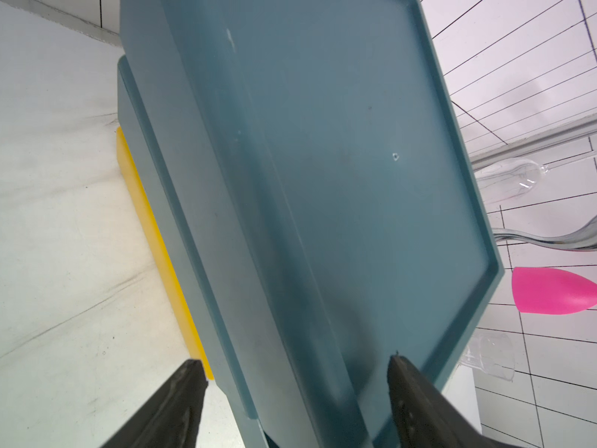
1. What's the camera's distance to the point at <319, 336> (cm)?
about 8.2 cm
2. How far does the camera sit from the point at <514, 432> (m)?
about 0.612 m
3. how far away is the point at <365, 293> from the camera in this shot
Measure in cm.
about 10.3 cm
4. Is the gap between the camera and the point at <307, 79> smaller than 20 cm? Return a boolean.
true
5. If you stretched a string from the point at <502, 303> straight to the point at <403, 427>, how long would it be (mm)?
about 722 mm
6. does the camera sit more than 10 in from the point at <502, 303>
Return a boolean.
true
